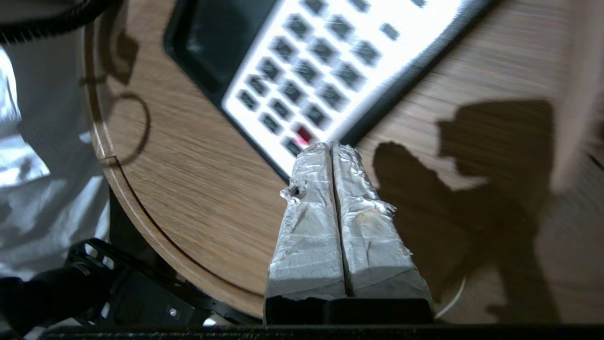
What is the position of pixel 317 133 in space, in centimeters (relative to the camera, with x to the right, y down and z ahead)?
(1.0, -2.4, 18.0)

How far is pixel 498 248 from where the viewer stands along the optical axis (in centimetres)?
18.6

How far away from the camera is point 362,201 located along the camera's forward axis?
94mm

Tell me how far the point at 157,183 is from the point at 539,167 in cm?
30.2

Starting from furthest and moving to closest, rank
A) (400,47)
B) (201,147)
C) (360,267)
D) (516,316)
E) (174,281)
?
(174,281) → (201,147) → (516,316) → (400,47) → (360,267)

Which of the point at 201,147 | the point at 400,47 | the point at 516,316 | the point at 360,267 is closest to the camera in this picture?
the point at 360,267

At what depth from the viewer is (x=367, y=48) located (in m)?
0.149

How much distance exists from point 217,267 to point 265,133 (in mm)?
150

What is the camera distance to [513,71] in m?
0.167

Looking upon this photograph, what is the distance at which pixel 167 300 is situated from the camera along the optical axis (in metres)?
0.504

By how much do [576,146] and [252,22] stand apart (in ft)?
0.639

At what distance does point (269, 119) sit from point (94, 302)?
54.1cm

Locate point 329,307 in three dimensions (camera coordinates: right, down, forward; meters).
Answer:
(0.006, 0.030, 0.066)

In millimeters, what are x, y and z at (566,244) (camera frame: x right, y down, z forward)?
(154, 41, 171)

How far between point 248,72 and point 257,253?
0.152 m

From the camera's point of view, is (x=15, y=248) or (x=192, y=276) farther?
(x=15, y=248)

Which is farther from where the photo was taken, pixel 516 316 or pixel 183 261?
pixel 183 261

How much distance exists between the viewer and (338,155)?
0.364 feet

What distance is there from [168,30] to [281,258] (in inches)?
8.00

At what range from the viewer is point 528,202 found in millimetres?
175

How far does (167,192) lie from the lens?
0.951ft

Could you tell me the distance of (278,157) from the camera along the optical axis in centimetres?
19.9

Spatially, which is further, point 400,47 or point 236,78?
point 236,78
